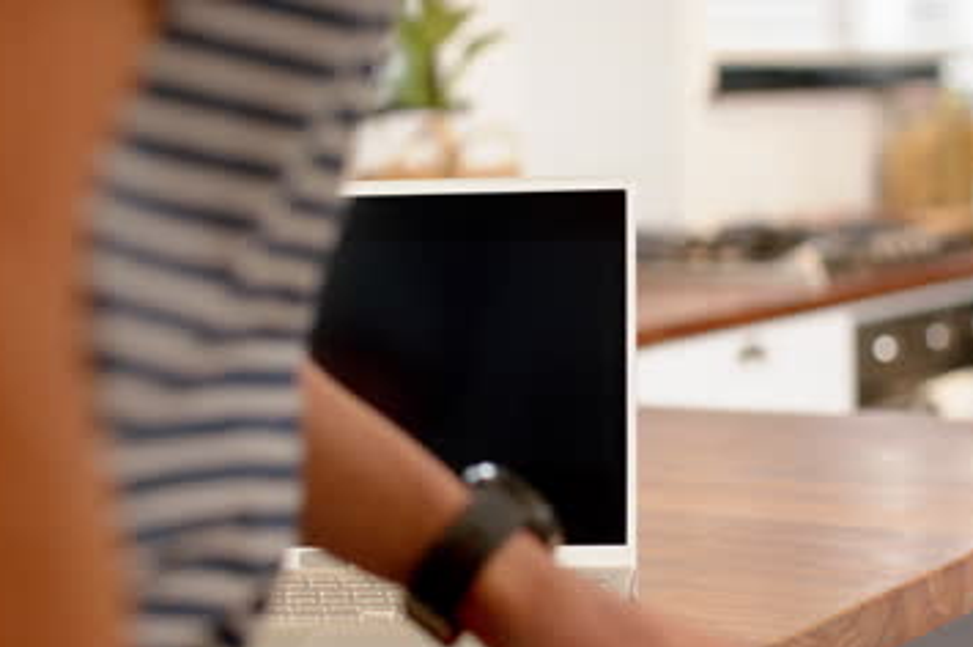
Given the smartwatch at x=475, y=546 and the laptop at x=472, y=390, return the one farther from the camera.

the laptop

Give the 3D distance separating the smartwatch at x=475, y=546 and the laptop at x=472, y=390.

0.36 metres

